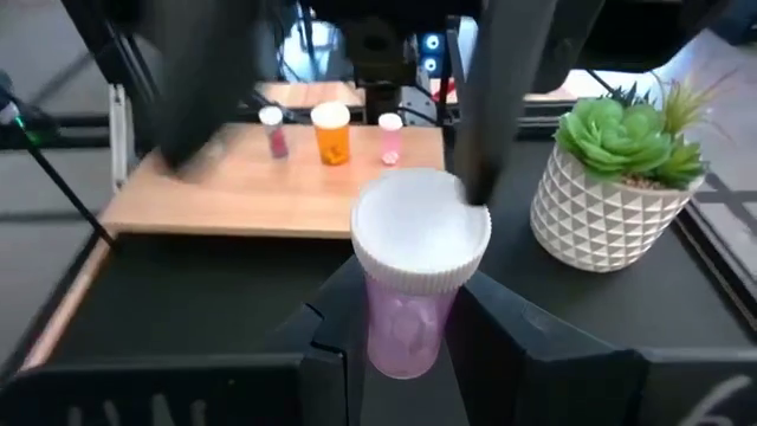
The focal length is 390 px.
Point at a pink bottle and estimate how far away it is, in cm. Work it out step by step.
Pixel: (421, 232)
Edges: (354, 245), (456, 292)
Size in the image = √((456 − 354)² + (292 − 245)²) = 112 px
Real size ≈ 2.0 cm
Distance = focal length × real size ÷ size in the image = 390 × 2.0 ÷ 112 = 7.0 cm
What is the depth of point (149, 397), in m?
0.04
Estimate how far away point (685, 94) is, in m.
0.35
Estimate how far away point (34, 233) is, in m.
1.53
